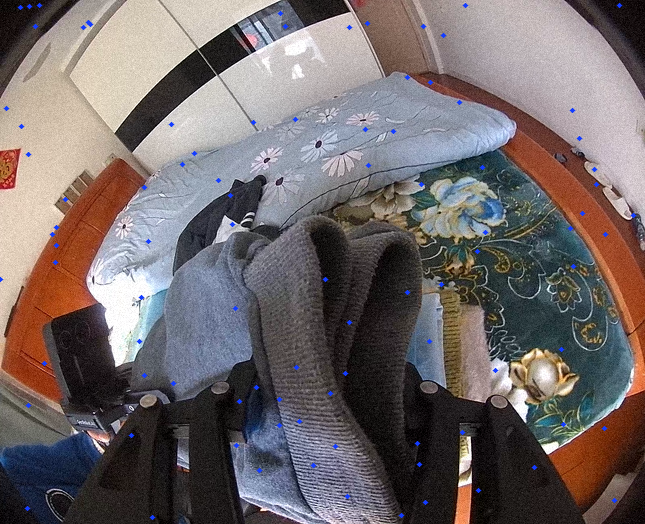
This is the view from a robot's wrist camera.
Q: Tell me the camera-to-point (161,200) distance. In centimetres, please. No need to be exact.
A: About 118 centimeters from the camera.
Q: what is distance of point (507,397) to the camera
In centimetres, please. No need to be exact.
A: Close to 24 centimeters.
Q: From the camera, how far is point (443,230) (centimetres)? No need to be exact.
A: The camera is 43 centimeters from point (443,230).
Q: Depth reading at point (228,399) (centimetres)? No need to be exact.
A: It's roughly 7 centimeters from the lens.
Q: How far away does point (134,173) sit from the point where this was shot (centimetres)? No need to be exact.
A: I'd say 139 centimeters.
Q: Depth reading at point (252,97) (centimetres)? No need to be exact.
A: Somewhere near 137 centimeters.
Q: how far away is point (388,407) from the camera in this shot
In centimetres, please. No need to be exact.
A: It's 8 centimeters away.
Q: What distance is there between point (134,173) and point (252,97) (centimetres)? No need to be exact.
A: Roughly 108 centimeters.
